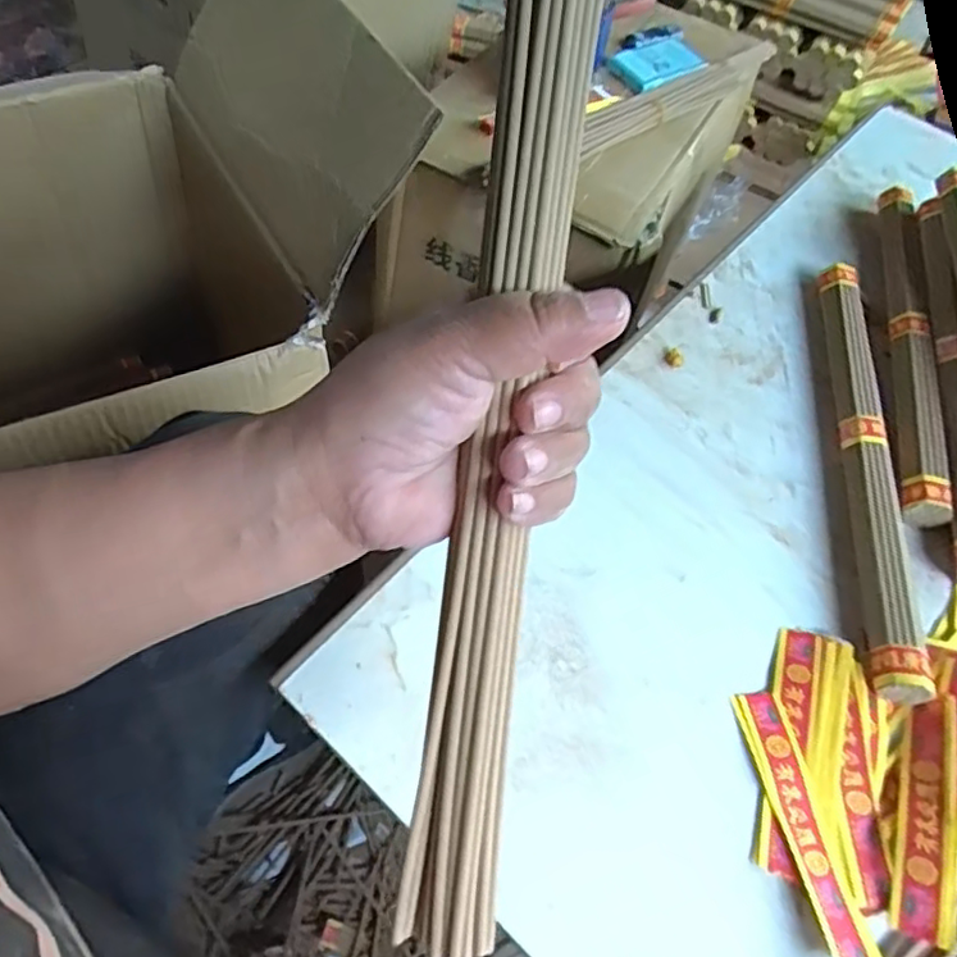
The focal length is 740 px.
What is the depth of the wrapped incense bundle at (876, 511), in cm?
46.7
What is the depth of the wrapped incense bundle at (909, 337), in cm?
52.5
